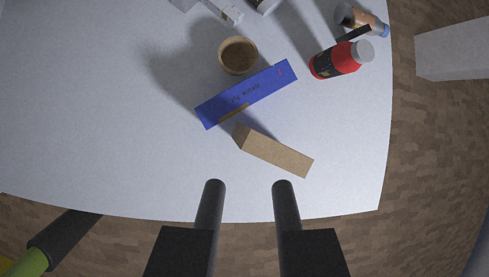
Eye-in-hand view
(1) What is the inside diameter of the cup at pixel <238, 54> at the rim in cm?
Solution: Approx. 4.9 cm.
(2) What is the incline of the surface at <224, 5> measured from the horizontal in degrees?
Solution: Approx. 0°.
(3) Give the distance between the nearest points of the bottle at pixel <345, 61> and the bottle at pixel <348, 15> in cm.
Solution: Approx. 6.3 cm.
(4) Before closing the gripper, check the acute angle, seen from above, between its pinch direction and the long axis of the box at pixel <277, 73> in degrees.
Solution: Approx. 30°.
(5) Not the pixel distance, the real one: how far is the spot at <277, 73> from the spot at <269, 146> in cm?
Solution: Approx. 10.4 cm.
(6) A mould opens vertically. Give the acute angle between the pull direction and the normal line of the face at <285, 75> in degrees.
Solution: Approx. 0°.
